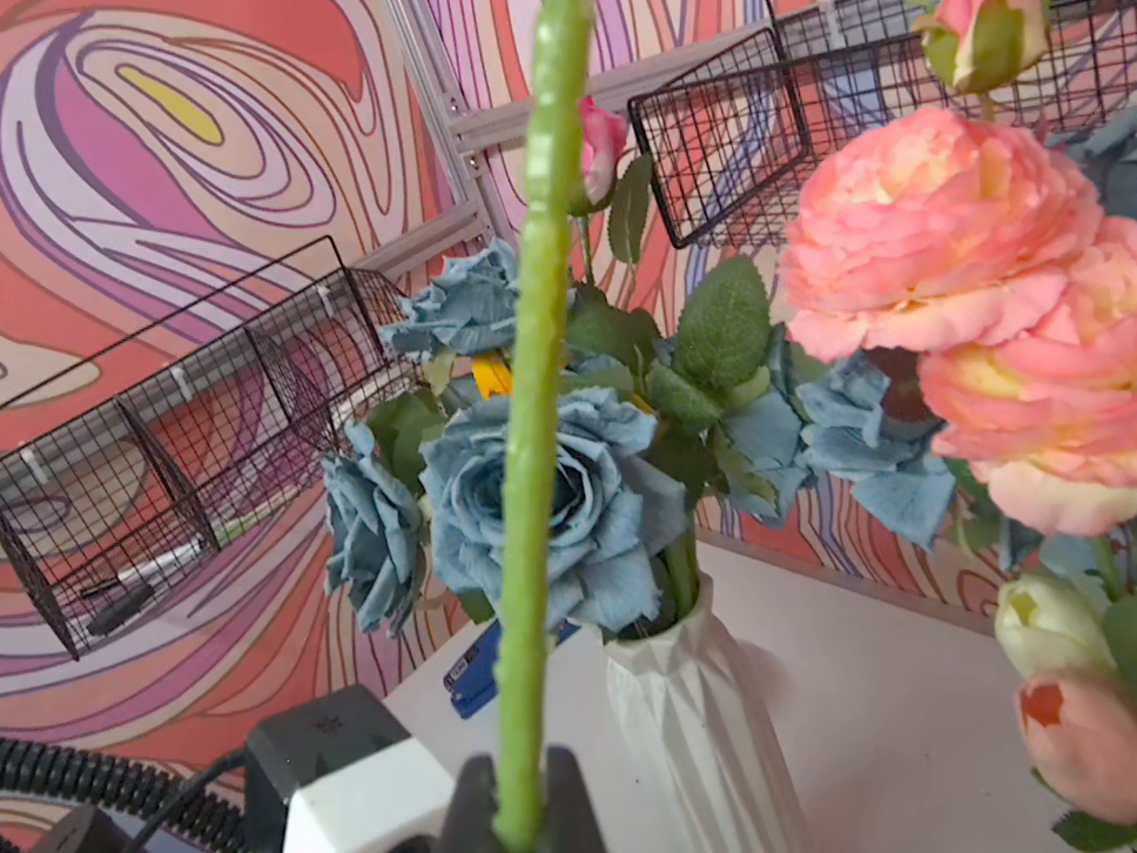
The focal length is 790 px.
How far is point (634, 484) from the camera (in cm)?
30.1
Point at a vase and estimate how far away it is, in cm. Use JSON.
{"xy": [680, 693], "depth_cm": 40.6}
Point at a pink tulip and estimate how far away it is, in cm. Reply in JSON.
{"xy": [1111, 767], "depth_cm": 20.6}
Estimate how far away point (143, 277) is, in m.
0.713
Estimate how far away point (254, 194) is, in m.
0.770
